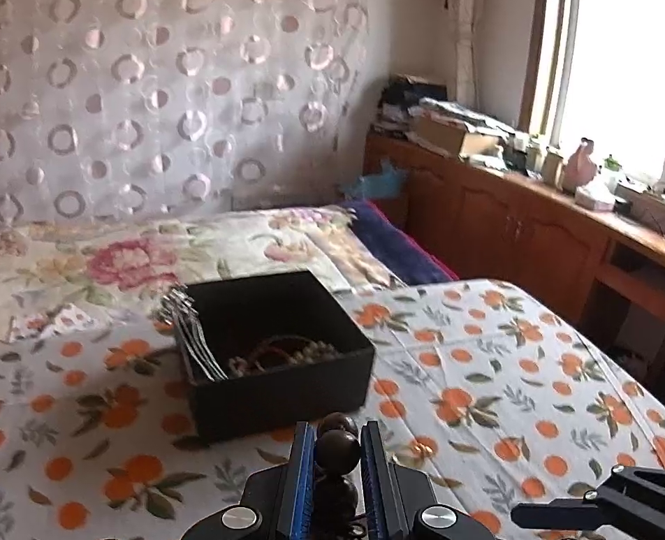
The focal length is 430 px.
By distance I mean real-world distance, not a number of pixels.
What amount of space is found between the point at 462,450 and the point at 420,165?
187.3cm

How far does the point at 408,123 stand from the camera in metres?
2.166

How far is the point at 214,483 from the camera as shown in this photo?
23.8 cm

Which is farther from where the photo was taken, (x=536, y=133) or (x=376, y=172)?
(x=376, y=172)

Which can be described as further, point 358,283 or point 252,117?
point 252,117

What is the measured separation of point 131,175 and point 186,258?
1069 mm

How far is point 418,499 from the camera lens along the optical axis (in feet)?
0.260

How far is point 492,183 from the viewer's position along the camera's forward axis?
64.40 inches

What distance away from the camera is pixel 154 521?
0.205 meters

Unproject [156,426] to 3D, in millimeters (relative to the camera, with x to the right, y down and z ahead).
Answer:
(-127, 108, 273)

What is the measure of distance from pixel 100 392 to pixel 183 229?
108.2 cm

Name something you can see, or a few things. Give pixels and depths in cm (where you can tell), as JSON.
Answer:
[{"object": "brown wooden bead bracelet", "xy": [337, 510]}, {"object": "black jewelry box", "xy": [272, 345], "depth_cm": 36.5}, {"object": "low wooden cabinet", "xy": [535, 222], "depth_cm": 145.7}]

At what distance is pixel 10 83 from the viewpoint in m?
1.431

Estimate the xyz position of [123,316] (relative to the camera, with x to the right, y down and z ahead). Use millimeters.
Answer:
(-462, 92, 871)

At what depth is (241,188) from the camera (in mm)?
2212

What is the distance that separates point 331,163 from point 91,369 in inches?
84.34

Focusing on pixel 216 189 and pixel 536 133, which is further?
pixel 216 189

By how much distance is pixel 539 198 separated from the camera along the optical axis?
1.430m
